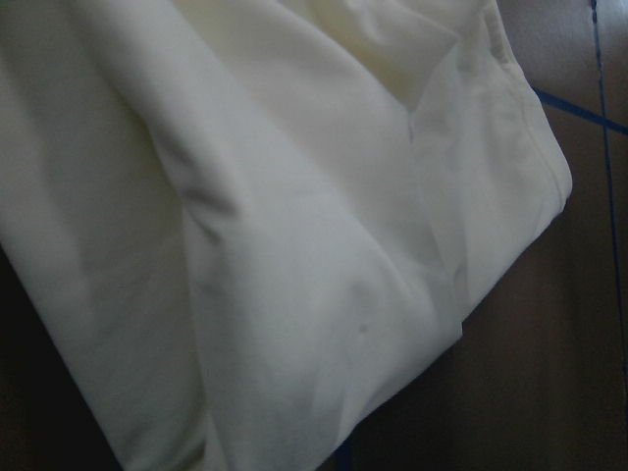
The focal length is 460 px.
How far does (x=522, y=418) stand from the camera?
1.021 feet

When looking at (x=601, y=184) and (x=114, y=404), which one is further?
(x=601, y=184)

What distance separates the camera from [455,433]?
260 millimetres

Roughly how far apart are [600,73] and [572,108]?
101 mm

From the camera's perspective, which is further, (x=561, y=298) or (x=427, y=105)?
(x=561, y=298)

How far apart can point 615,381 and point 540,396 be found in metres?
0.162

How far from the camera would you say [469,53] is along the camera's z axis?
0.284 m

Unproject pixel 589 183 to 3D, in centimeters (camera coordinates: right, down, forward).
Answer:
(25.7, -5.2, 42.6)

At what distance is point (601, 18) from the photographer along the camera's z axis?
0.486 metres

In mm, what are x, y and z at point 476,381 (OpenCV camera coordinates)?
(98, 87, 277)

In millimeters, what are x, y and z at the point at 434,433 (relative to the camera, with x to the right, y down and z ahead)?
(65, 106, 247)

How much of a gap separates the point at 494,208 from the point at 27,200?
25.1 cm

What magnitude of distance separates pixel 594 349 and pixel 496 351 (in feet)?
0.564

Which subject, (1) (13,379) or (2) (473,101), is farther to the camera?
(2) (473,101)

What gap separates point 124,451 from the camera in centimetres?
13.9

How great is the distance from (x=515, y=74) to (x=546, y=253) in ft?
0.453

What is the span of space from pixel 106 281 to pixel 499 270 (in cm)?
23.2

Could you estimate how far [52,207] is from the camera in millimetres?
129

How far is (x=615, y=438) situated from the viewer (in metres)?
0.423

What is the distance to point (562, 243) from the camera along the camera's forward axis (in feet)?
1.231

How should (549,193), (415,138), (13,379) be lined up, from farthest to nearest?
1. (549,193)
2. (415,138)
3. (13,379)

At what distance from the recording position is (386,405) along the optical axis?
224 mm

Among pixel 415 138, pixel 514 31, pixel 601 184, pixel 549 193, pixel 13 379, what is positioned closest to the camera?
pixel 13 379
